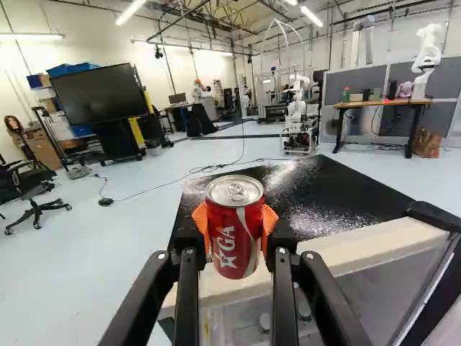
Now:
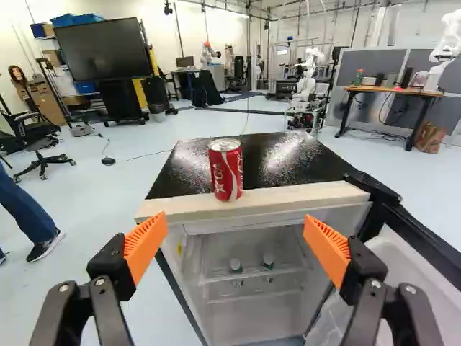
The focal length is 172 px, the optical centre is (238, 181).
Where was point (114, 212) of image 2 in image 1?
[113, 259]
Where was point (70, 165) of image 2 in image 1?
[66, 210]
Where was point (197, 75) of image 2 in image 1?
[189, 109]
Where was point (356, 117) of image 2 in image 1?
[349, 131]
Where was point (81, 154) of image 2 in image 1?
[77, 197]
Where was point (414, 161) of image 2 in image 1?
[417, 167]
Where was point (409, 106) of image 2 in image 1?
[400, 115]
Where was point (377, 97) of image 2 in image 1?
[367, 111]
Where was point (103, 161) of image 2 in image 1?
[100, 202]
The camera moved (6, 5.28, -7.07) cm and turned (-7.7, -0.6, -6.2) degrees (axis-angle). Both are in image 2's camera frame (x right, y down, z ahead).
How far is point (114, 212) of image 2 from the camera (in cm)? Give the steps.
Same point in image 1: (113, 259)
Lens distortion: small
With the camera's turn undone = (113, 259) rotated by (7.7, 0.6, 6.2) degrees = (115, 219)
Shift in y = 219 - 212 = 7 px, too small to triangulate
Estimated depth ~ 146.9 cm
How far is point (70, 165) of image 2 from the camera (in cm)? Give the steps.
Same point in image 1: (66, 210)
Lens distortion: small
With the camera's turn undone = (66, 210) rotated by (7.7, 0.6, 6.2) degrees = (70, 168)
Shift in y = 168 - 165 = 3 px, too small to triangulate
Estimated depth ~ 232.6 cm
